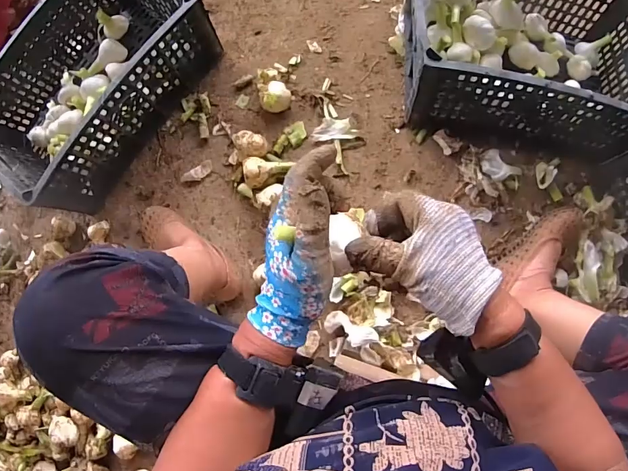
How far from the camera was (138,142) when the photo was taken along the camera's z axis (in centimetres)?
74.1

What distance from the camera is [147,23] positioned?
0.743 m

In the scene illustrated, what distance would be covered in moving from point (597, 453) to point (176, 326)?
384 mm

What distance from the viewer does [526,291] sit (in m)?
0.575

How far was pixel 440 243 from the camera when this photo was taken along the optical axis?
28.7cm

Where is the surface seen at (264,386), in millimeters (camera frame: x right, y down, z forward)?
(-38, 116, 304)

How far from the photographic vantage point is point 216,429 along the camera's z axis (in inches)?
11.45

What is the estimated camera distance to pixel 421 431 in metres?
0.281

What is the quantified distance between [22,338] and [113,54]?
2.056ft

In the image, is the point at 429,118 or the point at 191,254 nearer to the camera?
the point at 191,254

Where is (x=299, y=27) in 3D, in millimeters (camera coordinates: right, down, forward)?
(-26, -425, 767)

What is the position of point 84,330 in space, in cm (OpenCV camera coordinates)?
(-17.8, 6.8, 28.0)

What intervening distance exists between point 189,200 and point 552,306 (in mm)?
637

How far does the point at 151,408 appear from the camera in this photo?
0.299 m

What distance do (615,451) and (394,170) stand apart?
555 millimetres

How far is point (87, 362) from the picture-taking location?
0.275 m

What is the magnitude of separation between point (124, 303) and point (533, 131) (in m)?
0.690

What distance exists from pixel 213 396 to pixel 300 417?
3.06 inches

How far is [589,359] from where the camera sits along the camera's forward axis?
0.463 meters
